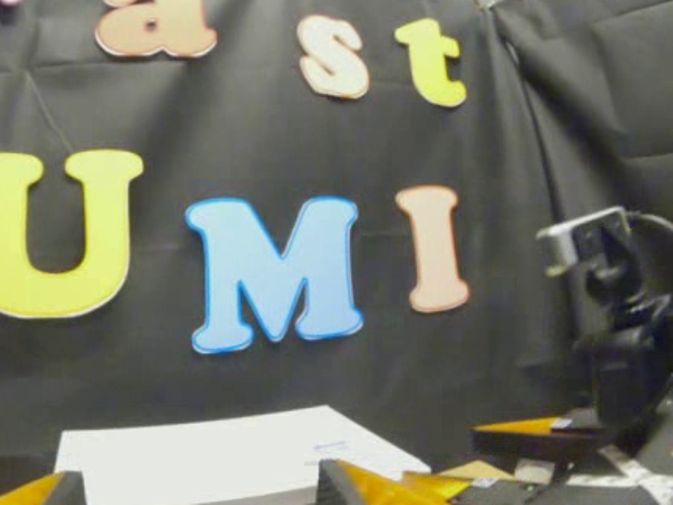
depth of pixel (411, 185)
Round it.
112 cm

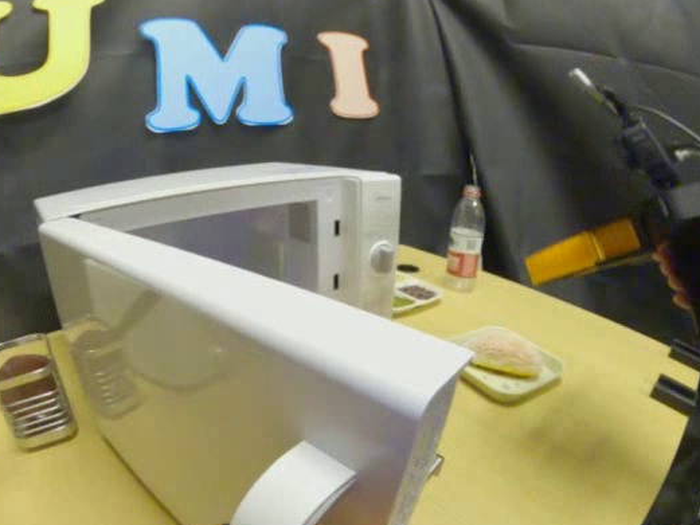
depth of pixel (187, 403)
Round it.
17 cm

